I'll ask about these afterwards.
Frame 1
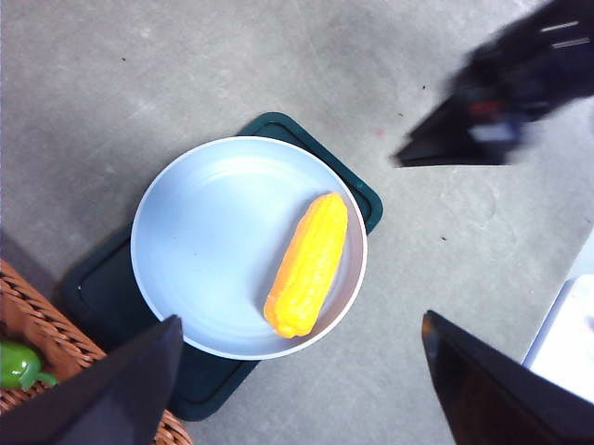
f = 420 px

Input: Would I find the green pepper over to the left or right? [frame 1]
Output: Left.
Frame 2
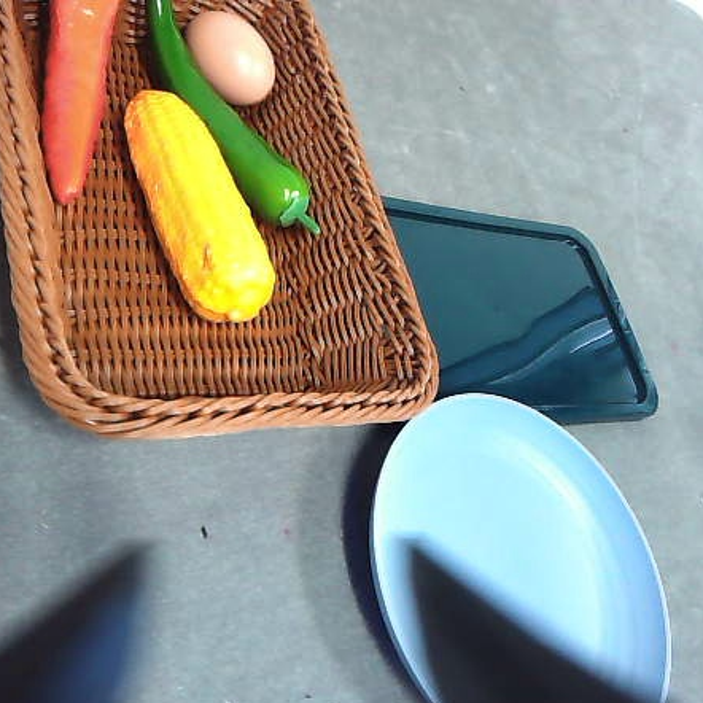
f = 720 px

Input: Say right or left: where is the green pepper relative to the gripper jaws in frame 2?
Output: Left.
